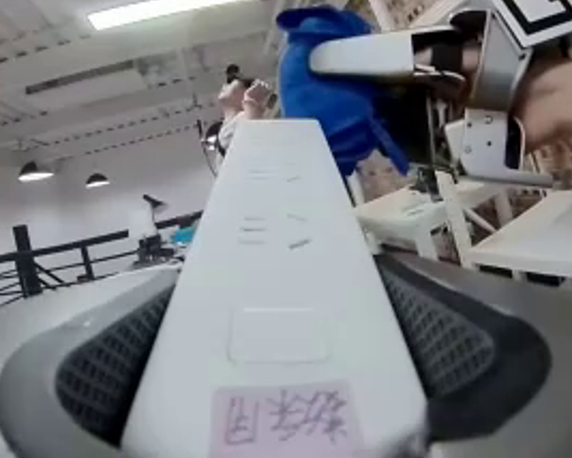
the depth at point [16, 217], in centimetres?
Approximately 394.2 centimetres
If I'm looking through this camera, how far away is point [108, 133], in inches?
Approximately 164.4 inches
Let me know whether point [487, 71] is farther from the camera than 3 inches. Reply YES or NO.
YES
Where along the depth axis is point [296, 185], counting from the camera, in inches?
Approximately 4.8 inches
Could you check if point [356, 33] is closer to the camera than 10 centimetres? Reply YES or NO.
NO
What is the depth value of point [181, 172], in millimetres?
Approximately 4454 millimetres
